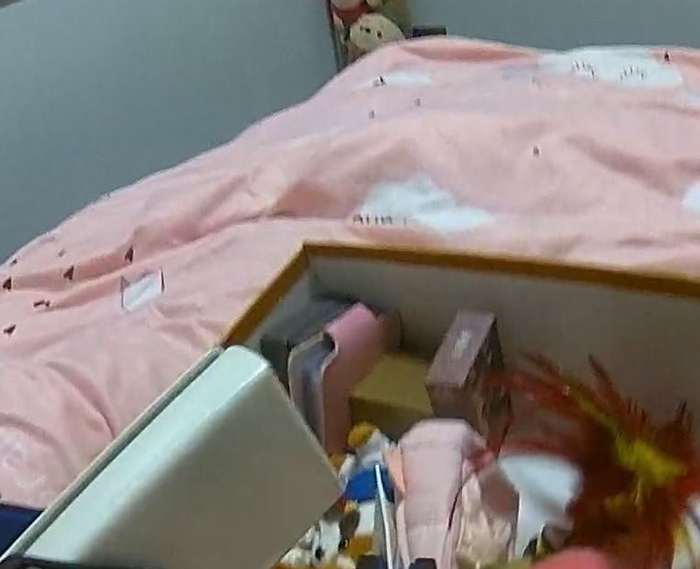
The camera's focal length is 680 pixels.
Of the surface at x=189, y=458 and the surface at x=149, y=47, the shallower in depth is the surface at x=189, y=458.
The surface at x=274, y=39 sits 2156 millimetres from the camera.
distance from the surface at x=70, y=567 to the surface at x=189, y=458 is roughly 50 millimetres
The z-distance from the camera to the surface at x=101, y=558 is 161 millimetres.
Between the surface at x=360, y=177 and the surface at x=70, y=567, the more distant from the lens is the surface at x=360, y=177.
